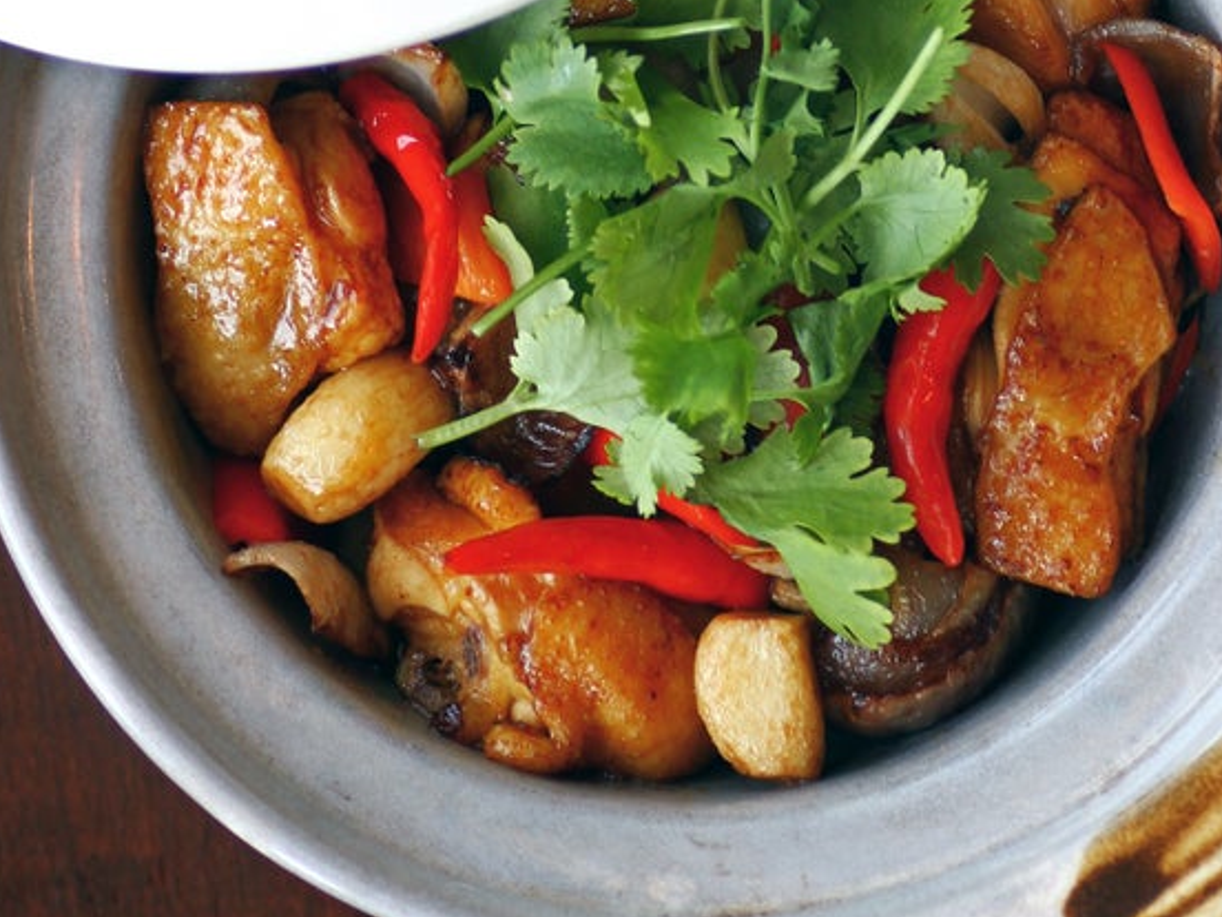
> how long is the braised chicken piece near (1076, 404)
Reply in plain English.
Roughly 5.8 centimeters at its longest.
